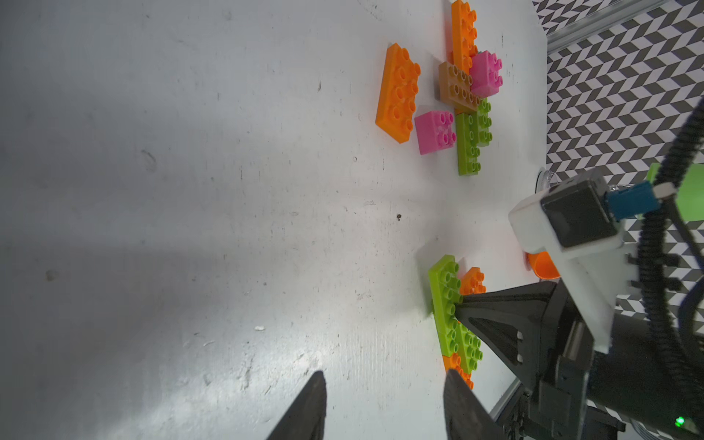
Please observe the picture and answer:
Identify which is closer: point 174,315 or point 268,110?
point 174,315

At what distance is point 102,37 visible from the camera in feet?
0.305

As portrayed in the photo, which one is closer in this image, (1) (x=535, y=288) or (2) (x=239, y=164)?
(2) (x=239, y=164)

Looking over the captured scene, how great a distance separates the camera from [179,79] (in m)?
0.109

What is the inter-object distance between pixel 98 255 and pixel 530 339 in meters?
0.233

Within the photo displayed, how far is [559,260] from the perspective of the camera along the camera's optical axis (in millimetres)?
144

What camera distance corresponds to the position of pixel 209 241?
0.118 meters

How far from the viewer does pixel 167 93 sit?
0.106 meters

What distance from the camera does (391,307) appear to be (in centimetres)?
21.0

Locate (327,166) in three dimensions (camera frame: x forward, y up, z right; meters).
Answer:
(0.164, 0.044, -0.030)

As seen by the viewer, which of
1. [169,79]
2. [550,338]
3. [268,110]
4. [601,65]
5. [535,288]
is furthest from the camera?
[601,65]

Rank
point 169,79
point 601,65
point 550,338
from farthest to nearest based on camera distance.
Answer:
point 601,65 → point 550,338 → point 169,79

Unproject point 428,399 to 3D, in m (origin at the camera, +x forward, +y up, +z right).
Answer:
(0.251, -0.154, 0.055)

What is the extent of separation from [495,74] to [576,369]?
0.850 feet

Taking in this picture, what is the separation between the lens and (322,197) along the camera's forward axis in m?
0.161

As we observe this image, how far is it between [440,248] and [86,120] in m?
0.256

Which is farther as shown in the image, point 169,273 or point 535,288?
point 535,288

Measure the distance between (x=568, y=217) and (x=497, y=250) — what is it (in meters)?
0.260

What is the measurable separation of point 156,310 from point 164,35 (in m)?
0.110

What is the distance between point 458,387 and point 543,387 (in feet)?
0.374

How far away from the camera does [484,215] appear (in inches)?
13.68

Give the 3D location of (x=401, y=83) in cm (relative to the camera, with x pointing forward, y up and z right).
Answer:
(19.8, 11.6, 2.3)

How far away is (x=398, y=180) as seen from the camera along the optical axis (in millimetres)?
216
